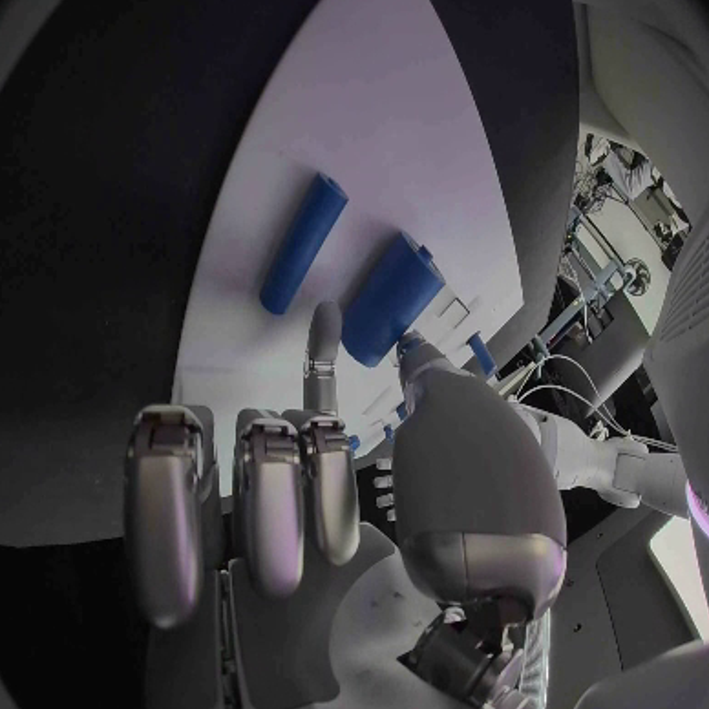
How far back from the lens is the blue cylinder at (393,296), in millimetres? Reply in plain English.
The depth of the blue cylinder at (393,296) is 124 millimetres.
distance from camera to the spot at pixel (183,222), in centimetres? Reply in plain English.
The spot at pixel (183,222) sits 7.6 centimetres from the camera.
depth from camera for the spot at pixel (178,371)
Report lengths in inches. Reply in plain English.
The spot at pixel (178,371) sits 4.4 inches from the camera.
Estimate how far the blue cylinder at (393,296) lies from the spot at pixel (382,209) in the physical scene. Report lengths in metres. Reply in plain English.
The Euclidean distance from the spot at pixel (382,209) to the blue cylinder at (393,296) measures 0.036 metres.
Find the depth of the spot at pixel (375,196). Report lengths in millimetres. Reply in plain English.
The estimated depth of the spot at pixel (375,196) from the camera is 107 millimetres.
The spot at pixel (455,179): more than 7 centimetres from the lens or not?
Yep.
